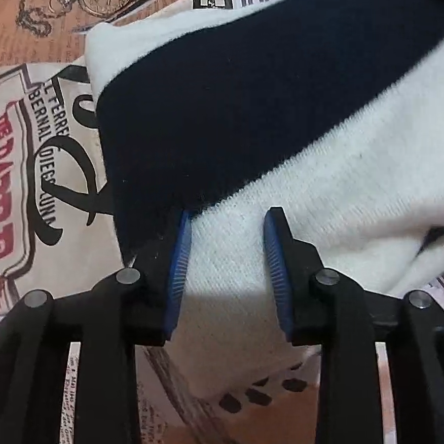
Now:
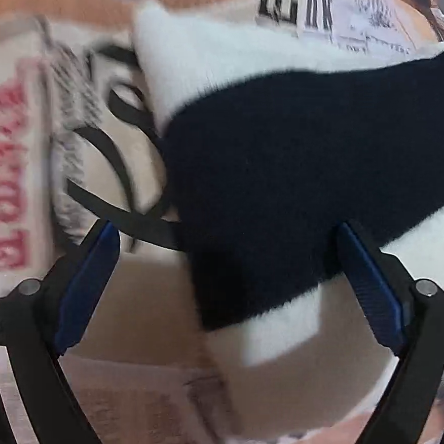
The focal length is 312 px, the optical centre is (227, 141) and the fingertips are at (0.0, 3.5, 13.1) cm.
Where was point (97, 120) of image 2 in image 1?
[65, 130]
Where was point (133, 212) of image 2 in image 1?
[91, 193]
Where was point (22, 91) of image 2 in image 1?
[8, 122]
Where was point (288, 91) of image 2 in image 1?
[192, 47]
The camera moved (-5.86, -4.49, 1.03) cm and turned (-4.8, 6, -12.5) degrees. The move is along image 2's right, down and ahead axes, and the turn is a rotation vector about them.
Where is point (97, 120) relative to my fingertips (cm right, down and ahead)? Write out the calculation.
Same point in image 1: (65, 130)
Lens distortion: too large to triangulate
Depth by eye ≈ 20.7 cm
Right of the camera ≈ -9.2 cm
Down from the camera ≈ -1.5 cm
From the fingertips = (right, down, depth) - fingertips = (-9.2, -1.5, 20.7) - (0.0, 3.5, 13.1) = (-9.2, -5.0, 7.6) cm
Would closing now pinch that exact spot? no
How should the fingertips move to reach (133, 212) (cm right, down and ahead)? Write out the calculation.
Same point in image 1: (91, 193)
Lens distortion: too large to triangulate
Depth by eye ≈ 17.4 cm
Right of the camera ≈ -5.5 cm
Down from the camera ≈ 4.2 cm
From the fingertips = (right, down, depth) - fingertips = (-5.5, 4.2, 17.4) - (0.0, 3.5, 13.1) = (-5.5, 0.7, 4.3) cm
Would closing now pinch that exact spot? no
